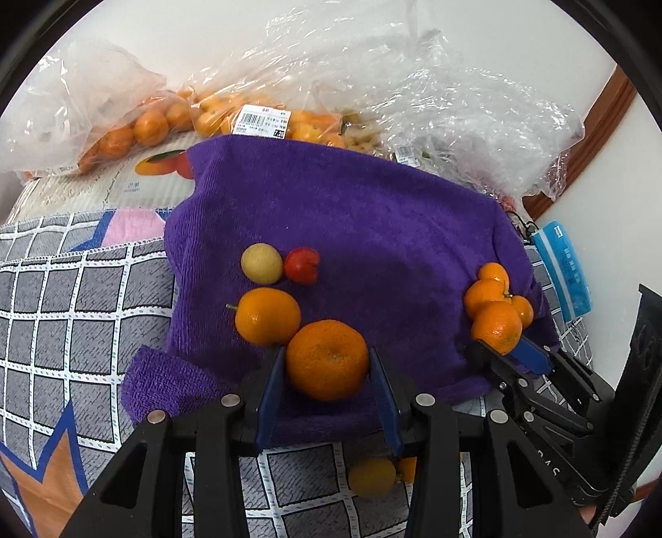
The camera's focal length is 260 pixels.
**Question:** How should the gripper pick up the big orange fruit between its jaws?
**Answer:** Close the jaws gently around its sides so the soft fruit isn't squashed or bruised.

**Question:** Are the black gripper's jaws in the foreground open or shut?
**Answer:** open

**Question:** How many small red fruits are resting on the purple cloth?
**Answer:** just one

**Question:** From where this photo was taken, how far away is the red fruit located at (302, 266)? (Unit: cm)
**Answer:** 14.4 cm

